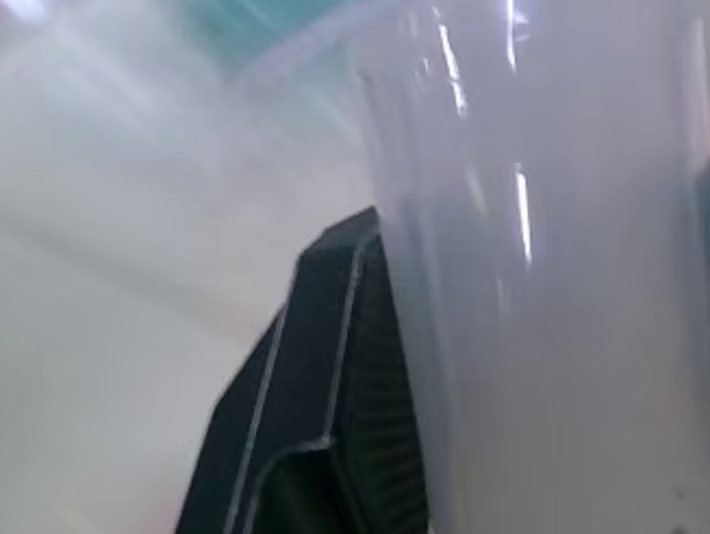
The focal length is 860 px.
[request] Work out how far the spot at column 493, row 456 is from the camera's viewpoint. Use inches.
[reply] Depth: 3.2 in.
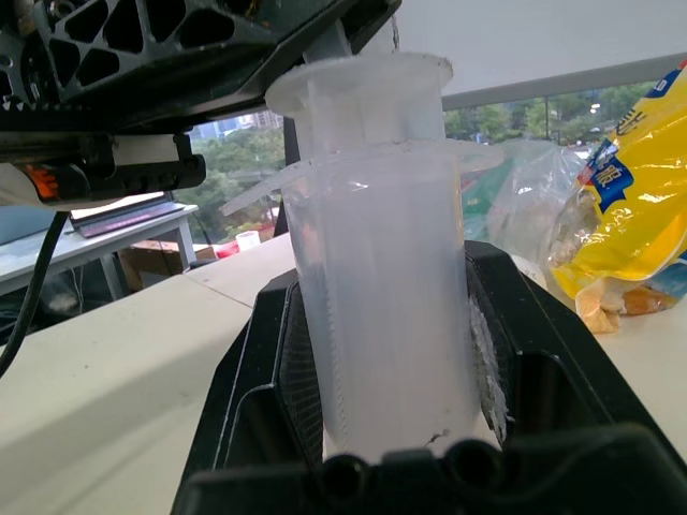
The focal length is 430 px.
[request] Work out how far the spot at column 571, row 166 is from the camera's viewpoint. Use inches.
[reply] Depth: 15.8 in.
